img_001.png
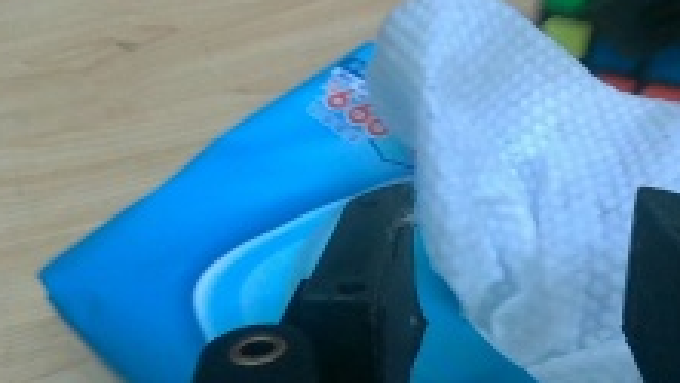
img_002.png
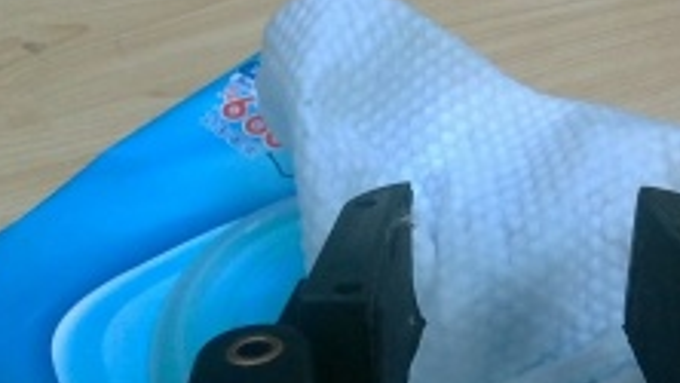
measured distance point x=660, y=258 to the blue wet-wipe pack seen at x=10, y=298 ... 0.121 m
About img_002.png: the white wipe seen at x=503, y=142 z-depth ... 0.121 m
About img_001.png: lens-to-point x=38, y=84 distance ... 0.297 m
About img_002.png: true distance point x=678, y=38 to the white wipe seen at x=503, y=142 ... 0.198 m
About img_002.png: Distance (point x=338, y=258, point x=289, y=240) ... 0.056 m
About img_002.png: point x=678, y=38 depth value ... 0.271 m
